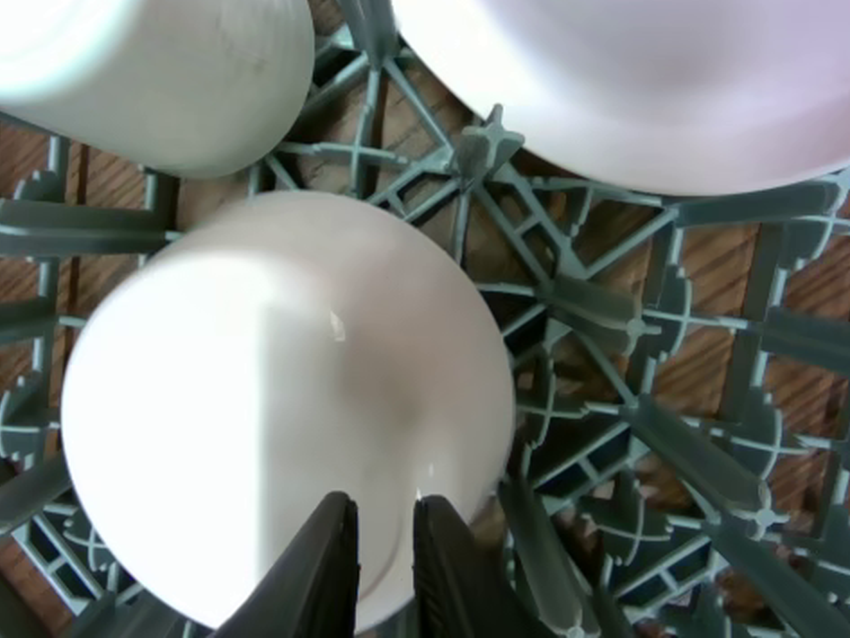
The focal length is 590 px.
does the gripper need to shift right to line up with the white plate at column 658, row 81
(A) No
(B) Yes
B
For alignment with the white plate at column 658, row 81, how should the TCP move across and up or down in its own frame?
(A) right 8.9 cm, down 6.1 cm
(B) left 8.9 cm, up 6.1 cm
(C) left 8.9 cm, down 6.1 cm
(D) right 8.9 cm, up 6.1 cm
D
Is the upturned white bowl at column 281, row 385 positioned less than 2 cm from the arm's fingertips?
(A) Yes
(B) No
B
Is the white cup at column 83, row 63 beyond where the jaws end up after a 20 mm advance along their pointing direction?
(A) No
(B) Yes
B
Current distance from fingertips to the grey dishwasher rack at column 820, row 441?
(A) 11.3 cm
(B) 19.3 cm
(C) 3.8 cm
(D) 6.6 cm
B
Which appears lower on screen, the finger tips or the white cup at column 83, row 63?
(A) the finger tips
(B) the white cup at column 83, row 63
A
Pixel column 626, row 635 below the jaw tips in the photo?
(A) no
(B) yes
B
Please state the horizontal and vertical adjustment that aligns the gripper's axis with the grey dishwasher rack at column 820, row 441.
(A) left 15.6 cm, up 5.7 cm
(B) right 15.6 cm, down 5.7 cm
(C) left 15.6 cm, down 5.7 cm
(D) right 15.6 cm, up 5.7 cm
B
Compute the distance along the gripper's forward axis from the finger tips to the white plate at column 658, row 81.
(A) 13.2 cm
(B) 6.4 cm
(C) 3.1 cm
A
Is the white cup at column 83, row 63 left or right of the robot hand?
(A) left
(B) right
A
